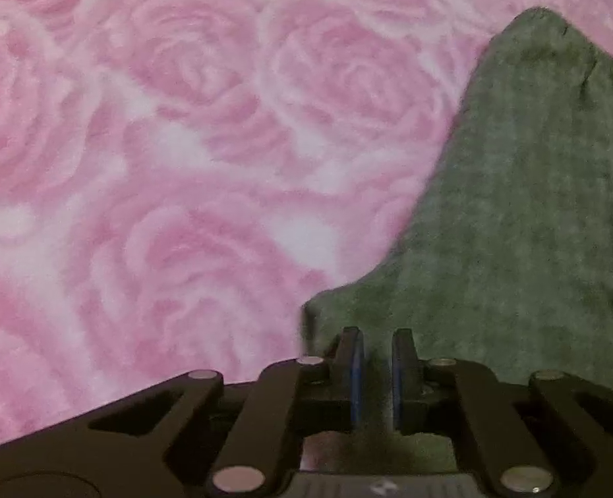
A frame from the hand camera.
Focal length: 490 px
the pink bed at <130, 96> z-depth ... 19.7 cm.
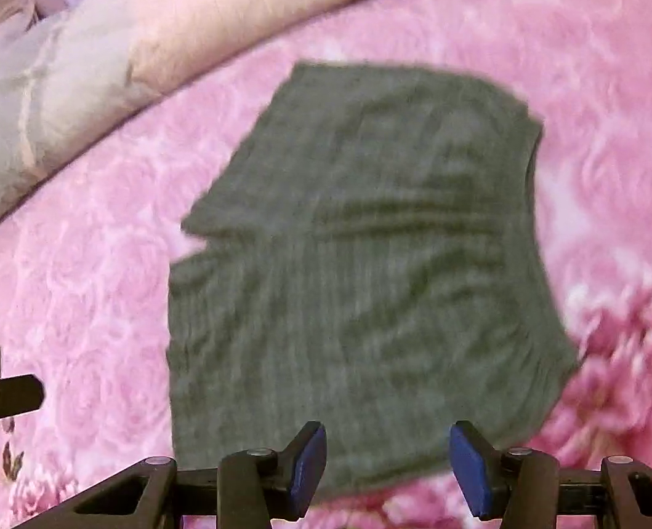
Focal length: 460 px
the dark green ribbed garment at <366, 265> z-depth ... 39.6 cm.
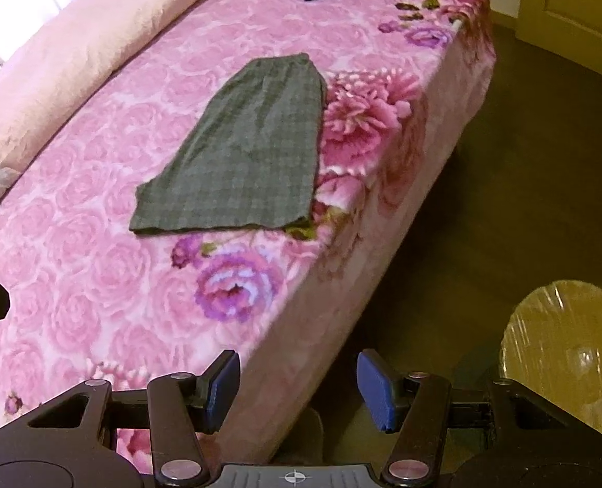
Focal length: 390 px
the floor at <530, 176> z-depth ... 108.2 cm.
